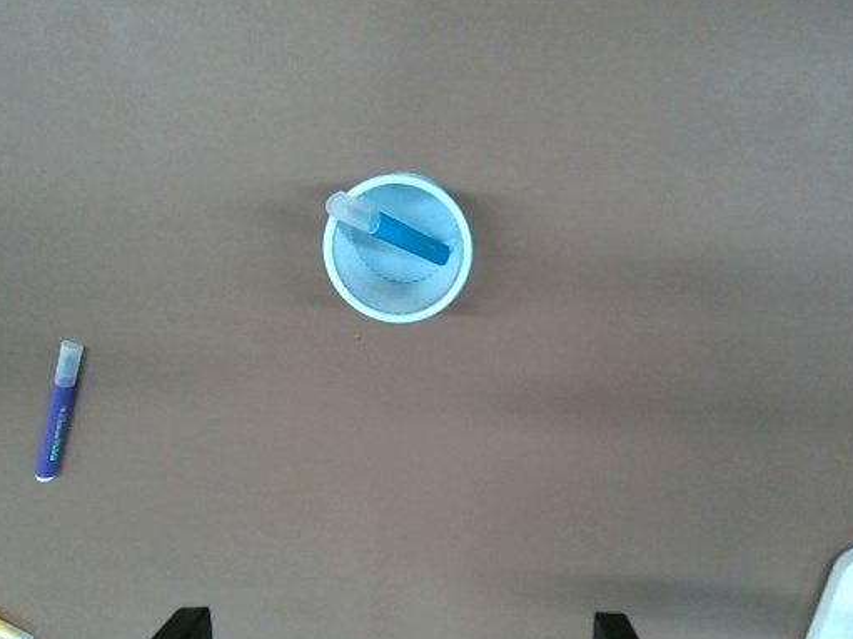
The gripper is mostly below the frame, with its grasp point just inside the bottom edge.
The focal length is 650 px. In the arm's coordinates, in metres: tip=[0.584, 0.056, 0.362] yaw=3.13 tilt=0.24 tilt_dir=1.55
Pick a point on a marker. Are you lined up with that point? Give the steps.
Marker: pixel (404, 234)
Spot straight below the gripper: (433, 305)
Gap right in the picture ≈ -0.016 m
Gap up in the picture ≈ 0.062 m
Picture right, in the arm's axes = (cos(yaw), sin(yaw)) = (cos(3.13), sin(3.13)) = (-1.000, 0.012)
Picture up, in the arm's axes = (-sin(yaw), cos(yaw)) = (-0.012, -1.000)
Move = gap right * picture right + gap up * picture up = -0.016 * (-1.000, 0.012) + 0.062 * (-0.012, -1.000) = (0.015, -0.062) m
Goal = tip + move = (0.584, 0.056) + (0.015, -0.062) = (0.599, -0.006) m
Distance to move = sqrt(0.015^2 + (-0.062)^2) = 0.064 m
Lined up (within 0.02 m)? 0.064 >= 0.02, so no
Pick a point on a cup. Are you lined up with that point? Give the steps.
Cup: pixel (398, 299)
Spot straight below the gripper: (433, 305)
Gap right in the picture ≈ -0.023 m
Gap up in the picture ≈ 0.017 m
Picture right, in the arm's axes = (cos(yaw), sin(yaw)) = (cos(3.13), sin(3.13)) = (-1.000, 0.012)
Picture up, in the arm's axes = (-sin(yaw), cos(yaw)) = (-0.012, -1.000)
Move = gap right * picture right + gap up * picture up = -0.023 * (-1.000, 0.012) + 0.017 * (-0.012, -1.000) = (0.023, -0.017) m
Goal = tip + move = (0.584, 0.056) + (0.023, -0.017) = (0.607, 0.039) m
Distance to move = sqrt(0.023^2 + (-0.017)^2) = 0.029 m
Lined up (within 0.02 m)? 0.029 >= 0.02, so no
